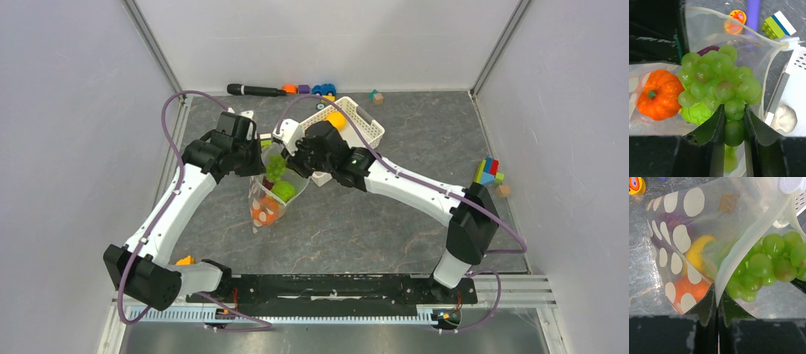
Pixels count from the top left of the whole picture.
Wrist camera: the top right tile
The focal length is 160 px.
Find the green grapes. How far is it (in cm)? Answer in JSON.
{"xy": [719, 81], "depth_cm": 13.6}
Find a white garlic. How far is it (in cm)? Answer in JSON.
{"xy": [784, 118], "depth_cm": 34.2}
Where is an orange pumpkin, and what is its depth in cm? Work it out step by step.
Location: (659, 95)
Opposite edges: (651, 119), (673, 74)
Size in pixels = √((673 - 651)² + (119 - 74)²) = 50 px
Physical size ≈ 7.9 cm
Distance = focal length × physical size / size in pixels = 160 × 7.9 / 50 = 25.3 cm
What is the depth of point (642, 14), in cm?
9.4
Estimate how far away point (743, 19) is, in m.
0.361
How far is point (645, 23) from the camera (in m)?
0.099
